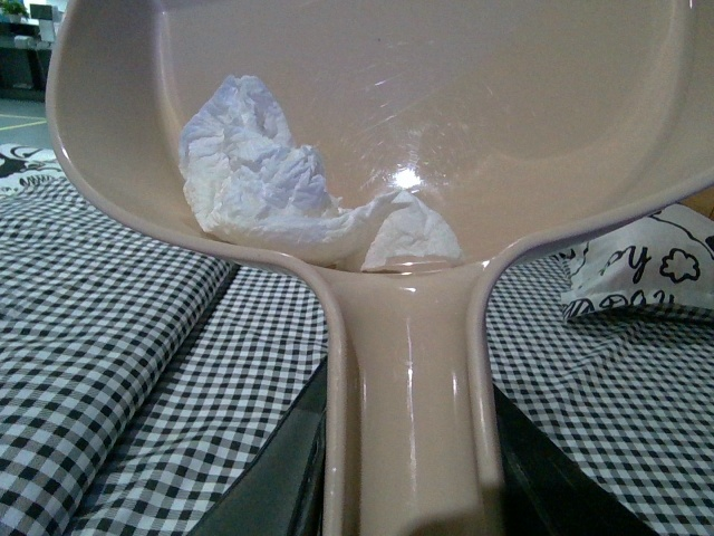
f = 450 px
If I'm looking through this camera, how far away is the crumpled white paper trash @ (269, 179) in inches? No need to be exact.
5 inches
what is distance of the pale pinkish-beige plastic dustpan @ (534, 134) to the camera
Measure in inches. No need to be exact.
6 inches
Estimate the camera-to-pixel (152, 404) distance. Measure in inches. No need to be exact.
21 inches
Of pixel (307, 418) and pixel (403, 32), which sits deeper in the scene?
pixel (403, 32)
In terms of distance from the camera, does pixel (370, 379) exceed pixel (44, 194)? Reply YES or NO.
NO
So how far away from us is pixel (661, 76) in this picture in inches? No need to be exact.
6 inches
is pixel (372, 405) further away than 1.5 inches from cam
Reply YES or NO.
YES
